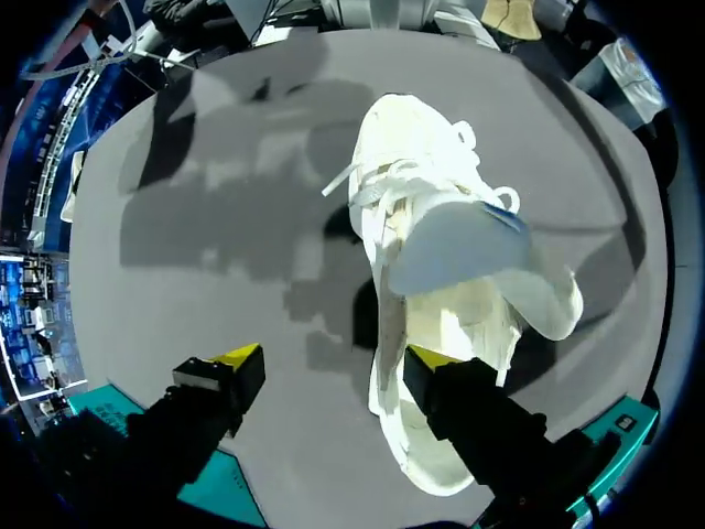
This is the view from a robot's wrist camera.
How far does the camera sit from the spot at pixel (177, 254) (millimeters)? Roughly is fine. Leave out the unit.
223
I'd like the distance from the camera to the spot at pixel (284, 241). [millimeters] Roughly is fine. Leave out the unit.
207
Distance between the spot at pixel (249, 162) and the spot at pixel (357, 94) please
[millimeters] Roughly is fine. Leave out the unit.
137
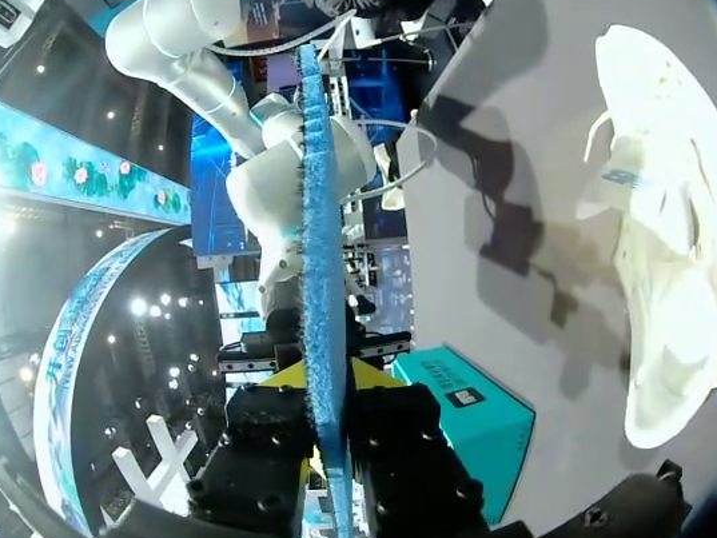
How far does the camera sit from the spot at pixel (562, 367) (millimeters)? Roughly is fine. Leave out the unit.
271
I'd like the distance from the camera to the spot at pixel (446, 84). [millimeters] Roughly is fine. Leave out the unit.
469
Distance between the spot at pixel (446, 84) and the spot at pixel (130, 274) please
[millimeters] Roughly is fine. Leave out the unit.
5316
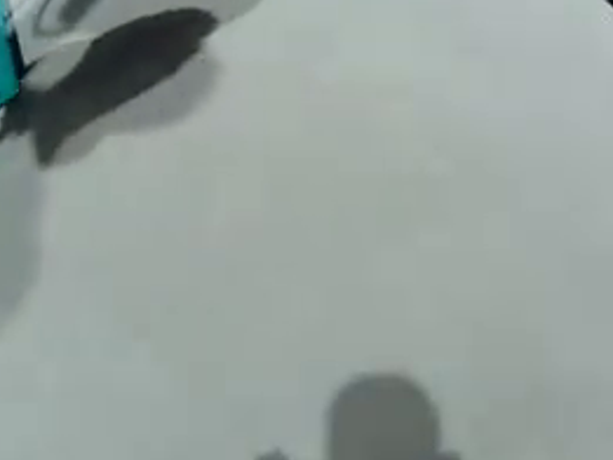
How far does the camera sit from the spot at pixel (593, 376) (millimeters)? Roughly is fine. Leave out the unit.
295
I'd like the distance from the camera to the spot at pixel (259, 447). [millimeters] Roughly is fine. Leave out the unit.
292
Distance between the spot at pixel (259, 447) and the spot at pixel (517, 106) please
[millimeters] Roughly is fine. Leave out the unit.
339
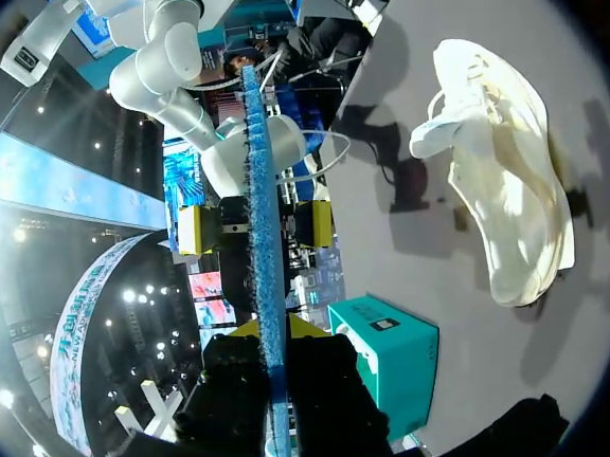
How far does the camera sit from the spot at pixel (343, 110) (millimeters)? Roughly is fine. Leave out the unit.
621
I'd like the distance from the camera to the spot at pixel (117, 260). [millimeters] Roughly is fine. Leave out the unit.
3396
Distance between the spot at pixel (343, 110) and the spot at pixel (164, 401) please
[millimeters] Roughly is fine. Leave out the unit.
6385
